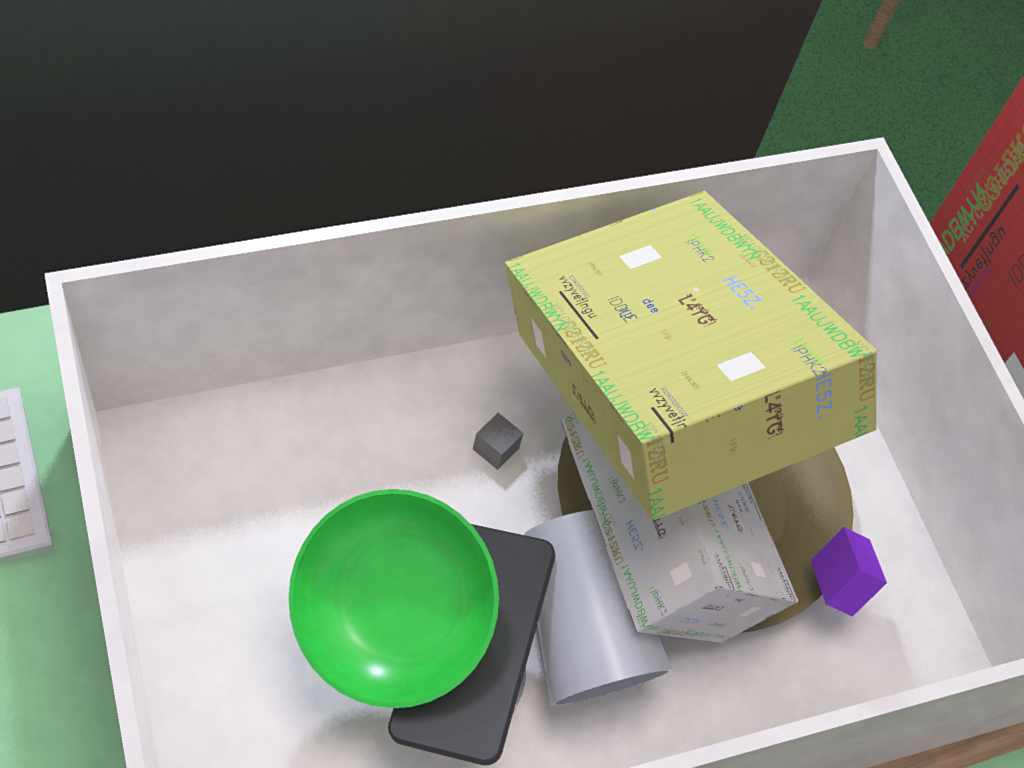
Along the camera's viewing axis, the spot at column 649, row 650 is 89.5 cm out.
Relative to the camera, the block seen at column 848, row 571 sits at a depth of 95.2 cm.
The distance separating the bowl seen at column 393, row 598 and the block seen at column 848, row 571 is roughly 31.4 cm.
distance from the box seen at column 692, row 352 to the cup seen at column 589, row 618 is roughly 18.9 cm
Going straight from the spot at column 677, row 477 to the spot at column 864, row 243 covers 34.9 cm.
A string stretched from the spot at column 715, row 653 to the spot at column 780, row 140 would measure 169.9 cm.
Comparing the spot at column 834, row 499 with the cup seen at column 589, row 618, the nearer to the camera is the cup seen at column 589, row 618.
